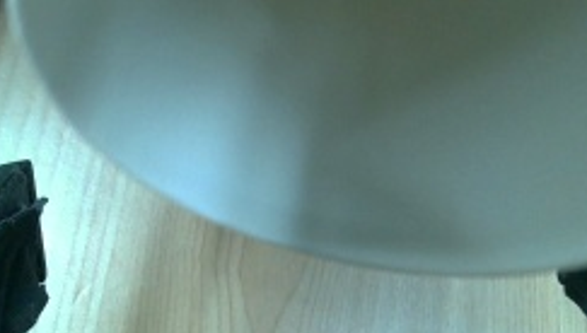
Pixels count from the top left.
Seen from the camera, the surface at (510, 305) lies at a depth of 7.4 inches.
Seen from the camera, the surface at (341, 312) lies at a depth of 6.8 inches.
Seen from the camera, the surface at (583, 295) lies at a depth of 3.0 inches.
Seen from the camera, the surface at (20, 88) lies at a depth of 6.6 inches.
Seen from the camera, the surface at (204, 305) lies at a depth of 6.4 inches.
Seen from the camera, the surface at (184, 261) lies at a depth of 6.5 inches.
